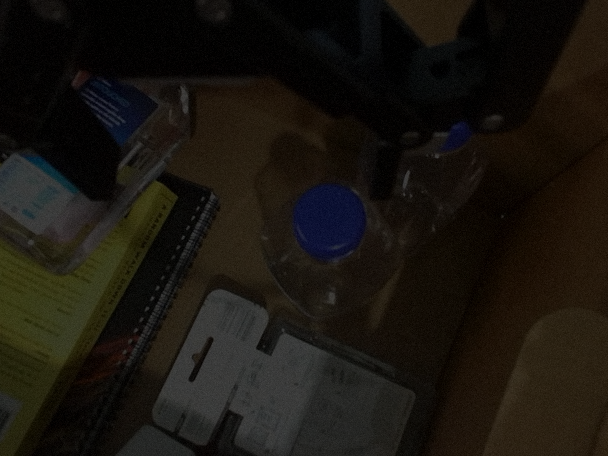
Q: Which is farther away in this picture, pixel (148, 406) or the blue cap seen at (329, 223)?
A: pixel (148, 406)
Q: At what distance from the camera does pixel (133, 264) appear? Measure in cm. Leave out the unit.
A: 35.1
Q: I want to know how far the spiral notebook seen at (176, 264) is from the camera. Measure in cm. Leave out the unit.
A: 36.0
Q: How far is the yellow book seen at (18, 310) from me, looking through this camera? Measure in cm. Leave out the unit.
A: 32.1
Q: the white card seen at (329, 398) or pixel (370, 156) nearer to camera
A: pixel (370, 156)
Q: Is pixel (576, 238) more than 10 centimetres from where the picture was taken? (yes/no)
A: yes
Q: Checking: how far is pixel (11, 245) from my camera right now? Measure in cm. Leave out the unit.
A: 28.9
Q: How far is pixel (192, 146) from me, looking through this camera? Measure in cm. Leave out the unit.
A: 39.4
